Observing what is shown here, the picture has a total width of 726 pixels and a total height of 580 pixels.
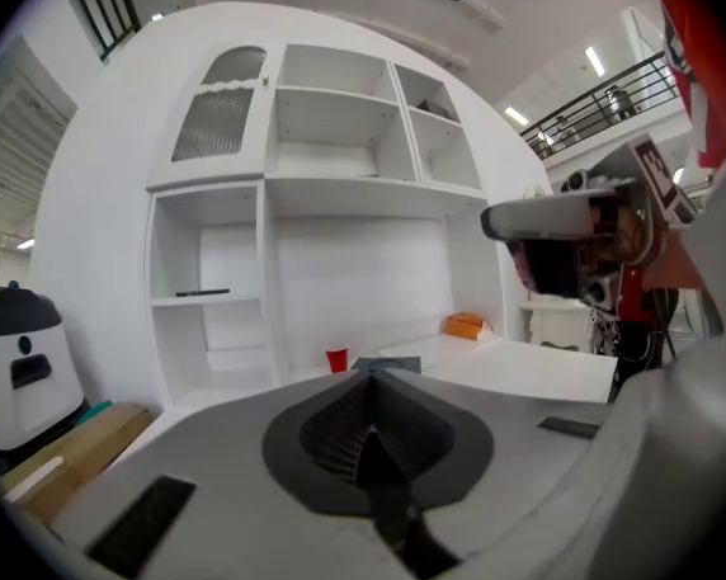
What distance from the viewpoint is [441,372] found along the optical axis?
0.438m

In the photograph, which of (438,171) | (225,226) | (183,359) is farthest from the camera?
(438,171)

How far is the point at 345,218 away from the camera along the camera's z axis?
1.996 ft

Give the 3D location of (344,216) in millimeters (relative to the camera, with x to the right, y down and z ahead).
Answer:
(-60, -244, 606)

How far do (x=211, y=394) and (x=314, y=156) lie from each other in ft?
2.602

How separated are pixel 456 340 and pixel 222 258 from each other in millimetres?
789

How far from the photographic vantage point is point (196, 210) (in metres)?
0.352

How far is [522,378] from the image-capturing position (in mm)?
338

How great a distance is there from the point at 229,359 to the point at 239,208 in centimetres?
44.0

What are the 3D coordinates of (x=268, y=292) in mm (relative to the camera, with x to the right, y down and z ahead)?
(-189, 6, 359)

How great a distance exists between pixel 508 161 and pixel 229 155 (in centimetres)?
158.7

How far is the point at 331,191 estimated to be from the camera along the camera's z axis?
1.425 feet

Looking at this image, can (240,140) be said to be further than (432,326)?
No

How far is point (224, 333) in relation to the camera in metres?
0.493

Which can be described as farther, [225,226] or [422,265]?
[422,265]

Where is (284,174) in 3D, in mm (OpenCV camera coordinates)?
(-165, -246, 349)

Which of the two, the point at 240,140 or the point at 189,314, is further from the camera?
the point at 189,314

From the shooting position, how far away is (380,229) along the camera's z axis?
64.4 cm

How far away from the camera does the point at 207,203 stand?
343 mm

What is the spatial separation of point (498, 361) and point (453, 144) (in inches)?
30.25

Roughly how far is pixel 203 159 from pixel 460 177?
0.792 metres

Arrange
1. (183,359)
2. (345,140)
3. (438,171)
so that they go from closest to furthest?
(183,359) → (345,140) → (438,171)

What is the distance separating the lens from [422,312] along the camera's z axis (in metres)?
0.689
